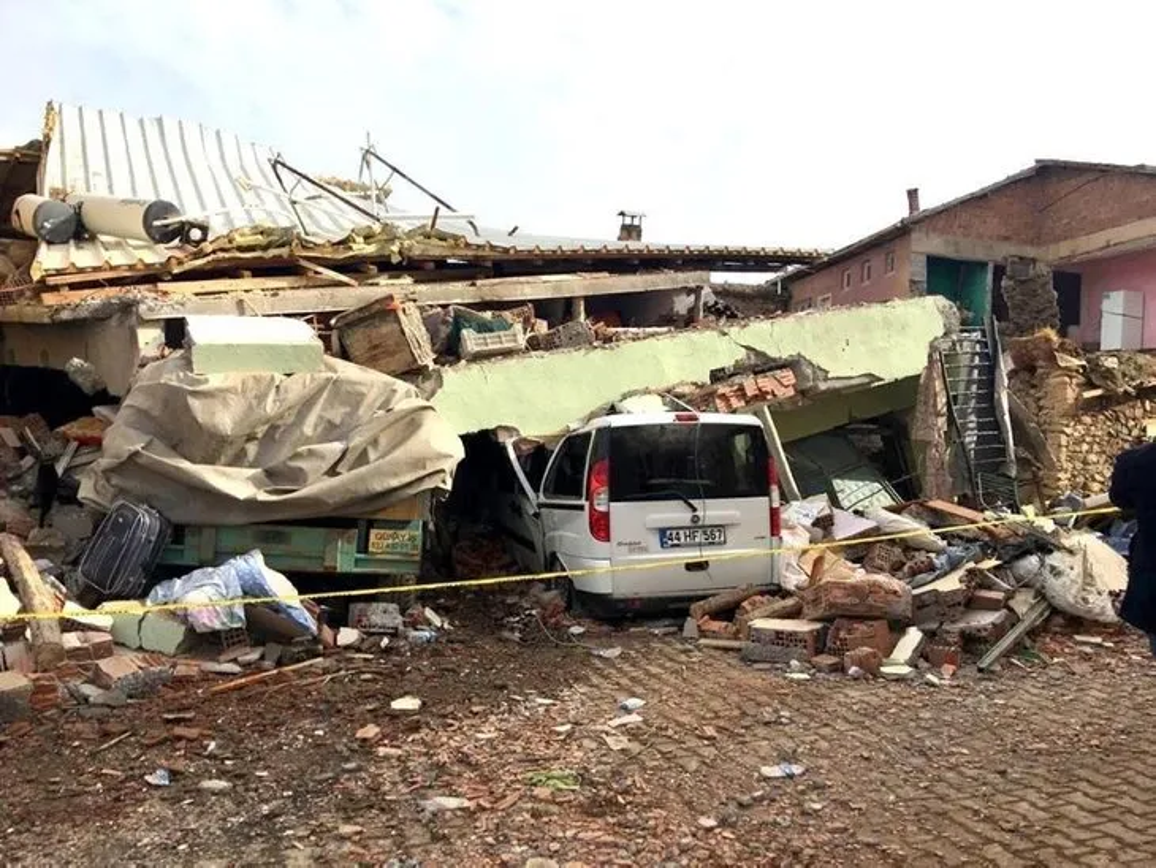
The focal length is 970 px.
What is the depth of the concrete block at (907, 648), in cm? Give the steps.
Opposite edges: (917, 627), (892, 664)
Physical size ≈ 29.7 cm
Size in pixels = sqrt((917 - 892)^2 + (664 - 627)^2) = 45 px
Depth = focal length * physical size / size in pixels = 970 * 29.7 / 45 = 640.2 cm
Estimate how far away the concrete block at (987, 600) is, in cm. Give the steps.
Opposite edges: (968, 598), (1007, 601)
Physical size ≈ 27.9 cm
Size in pixels = sqrt((1007 - 968)^2 + (601 - 598)^2) = 39 px
Depth = focal length * physical size / size in pixels = 970 * 27.9 / 39 = 693.9 cm
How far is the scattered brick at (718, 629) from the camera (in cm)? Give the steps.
Opposite edges: (698, 626), (737, 629)
Physical size ≈ 29.0 cm
Size in pixels = sqrt((737 - 698)^2 + (629 - 626)^2) = 39 px
Depth = focal length * physical size / size in pixels = 970 * 29.0 / 39 = 721.3 cm
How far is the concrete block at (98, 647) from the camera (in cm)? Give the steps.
Opposite edges: (82, 642), (113, 642)
Physical size ≈ 19.4 cm
Size in pixels = 113 - 82 = 31 px
Depth = focal length * physical size / size in pixels = 970 * 19.4 / 31 = 607.0 cm
